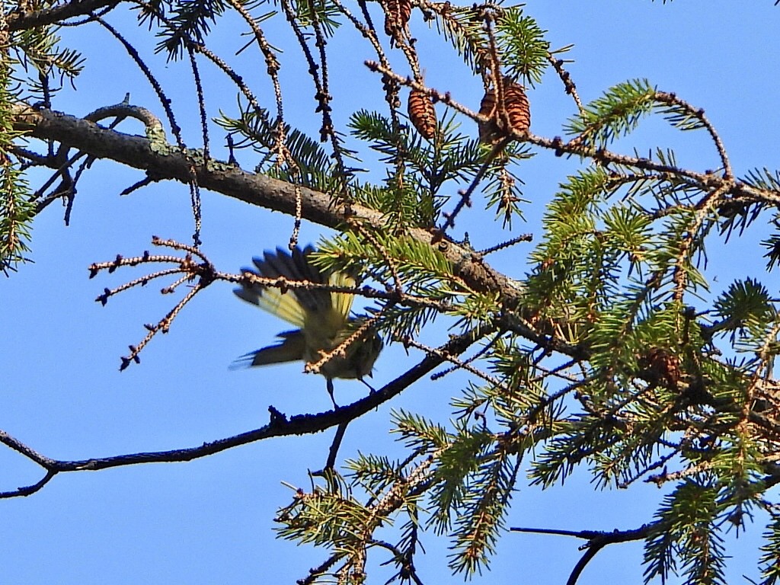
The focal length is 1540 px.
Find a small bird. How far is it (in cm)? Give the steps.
Location: (310, 318)
Endpoints: (255, 258), (369, 386)
Span in the image = √((369 − 255)² + (386 − 258)²) = 171 px
Physical span ≈ 12.4 cm
Distance = focal length × physical span / span in the image = 1540 × 12.4 / 171 = 111.7 cm
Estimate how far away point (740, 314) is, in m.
0.624
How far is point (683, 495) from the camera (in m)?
0.617
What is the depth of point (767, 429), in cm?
62.8
